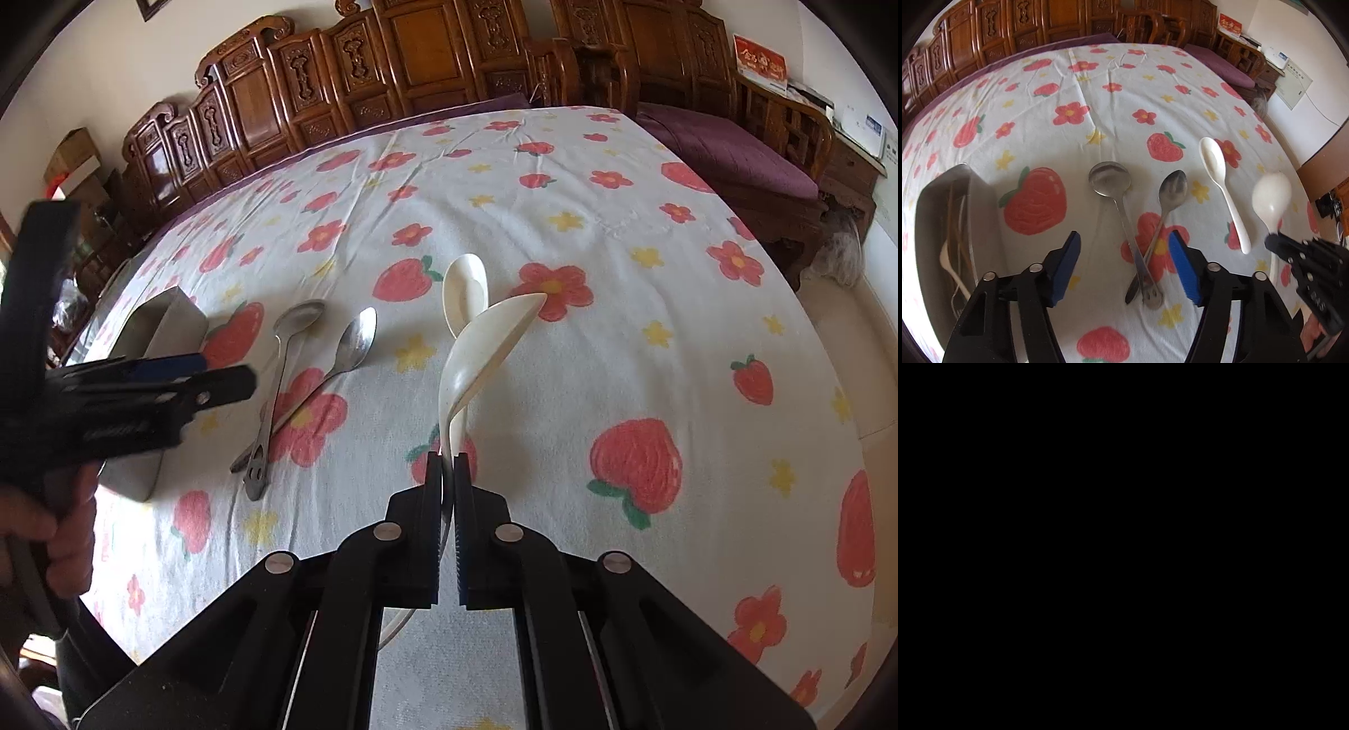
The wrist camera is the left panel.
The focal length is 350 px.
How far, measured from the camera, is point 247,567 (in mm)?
155

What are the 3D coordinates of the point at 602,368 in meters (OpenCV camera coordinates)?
(0.085, -0.006, 0.177)

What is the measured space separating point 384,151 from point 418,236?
0.292m

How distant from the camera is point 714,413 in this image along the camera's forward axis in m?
0.145

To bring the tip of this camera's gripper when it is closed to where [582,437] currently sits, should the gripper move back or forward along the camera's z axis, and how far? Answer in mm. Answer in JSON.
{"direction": "forward", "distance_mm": 30}

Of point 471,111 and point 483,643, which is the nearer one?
point 483,643

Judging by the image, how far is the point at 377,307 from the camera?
24.1cm

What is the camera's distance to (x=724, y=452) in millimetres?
134

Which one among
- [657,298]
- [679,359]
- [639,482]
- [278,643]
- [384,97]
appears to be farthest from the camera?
[384,97]

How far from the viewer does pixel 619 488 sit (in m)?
0.142

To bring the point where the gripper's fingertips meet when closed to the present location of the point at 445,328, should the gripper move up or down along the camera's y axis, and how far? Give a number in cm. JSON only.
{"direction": "up", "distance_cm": 6.8}

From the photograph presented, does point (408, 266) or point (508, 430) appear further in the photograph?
point (408, 266)

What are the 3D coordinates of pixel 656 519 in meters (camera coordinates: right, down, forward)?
(0.097, 0.065, 0.129)

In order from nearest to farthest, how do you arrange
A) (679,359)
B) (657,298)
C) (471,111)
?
(679,359) < (657,298) < (471,111)

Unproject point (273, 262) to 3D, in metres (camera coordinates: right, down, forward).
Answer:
(-0.189, -0.127, 0.326)

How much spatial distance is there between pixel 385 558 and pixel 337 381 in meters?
0.156

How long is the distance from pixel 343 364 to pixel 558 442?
0.462ft

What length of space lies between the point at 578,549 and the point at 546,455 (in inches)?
1.90

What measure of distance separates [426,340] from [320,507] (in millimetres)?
117

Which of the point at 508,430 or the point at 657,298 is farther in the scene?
the point at 657,298

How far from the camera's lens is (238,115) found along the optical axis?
2.987ft

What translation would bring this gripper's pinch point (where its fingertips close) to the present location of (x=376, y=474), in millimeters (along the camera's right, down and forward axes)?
(-38, 13, 44)

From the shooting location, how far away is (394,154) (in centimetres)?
42.3

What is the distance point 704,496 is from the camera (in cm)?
12.6

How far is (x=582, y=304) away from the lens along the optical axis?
20.3 cm

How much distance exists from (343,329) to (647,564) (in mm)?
233

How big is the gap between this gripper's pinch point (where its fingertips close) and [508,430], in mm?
52
